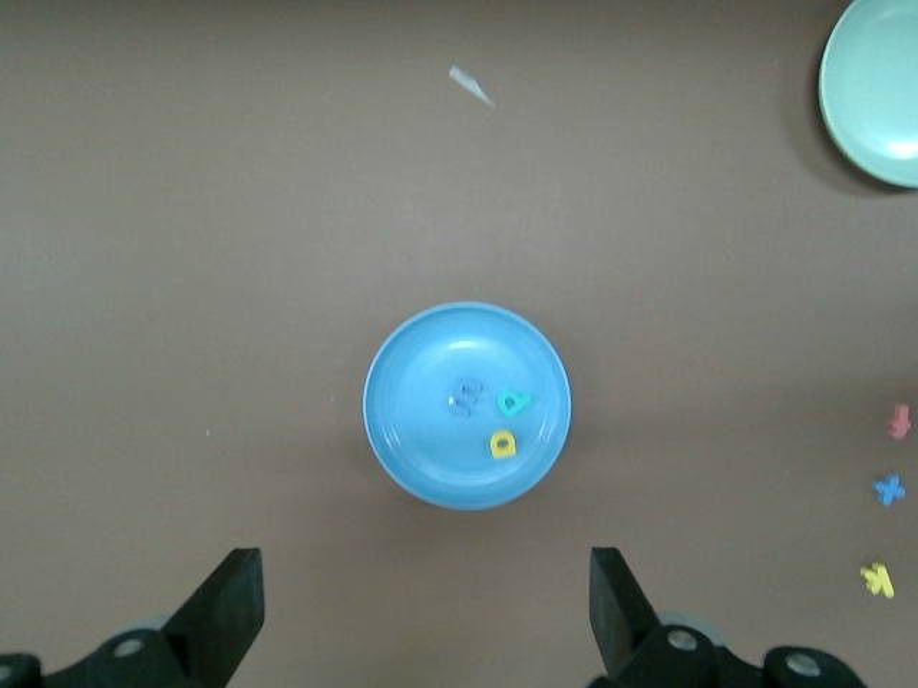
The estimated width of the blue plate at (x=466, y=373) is 19.5cm.
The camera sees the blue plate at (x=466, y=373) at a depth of 54.3cm.
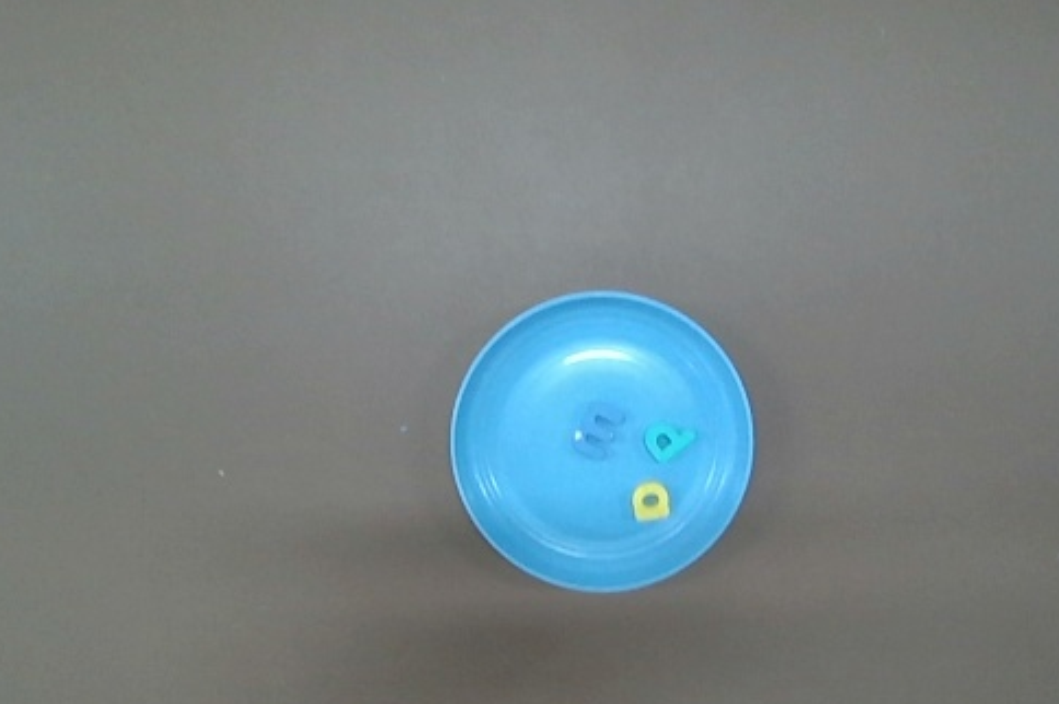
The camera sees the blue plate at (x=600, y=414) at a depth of 56.7cm.
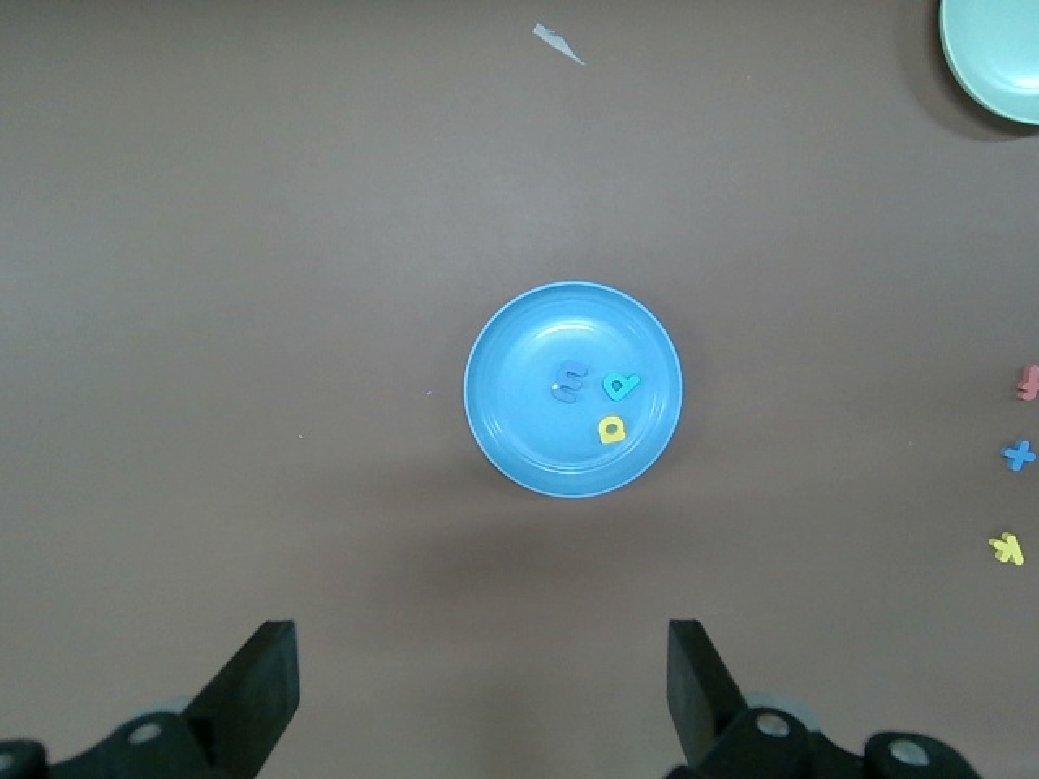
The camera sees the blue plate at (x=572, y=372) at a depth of 58.3cm.
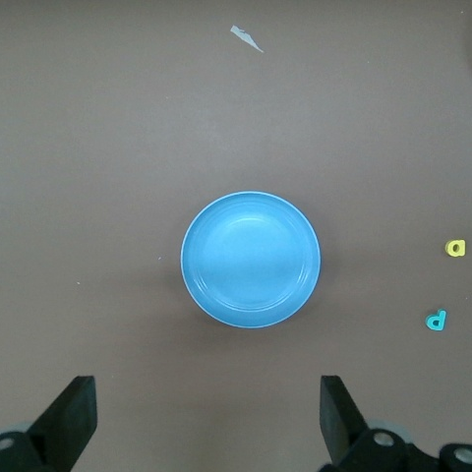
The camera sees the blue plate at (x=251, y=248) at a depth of 55.5cm.
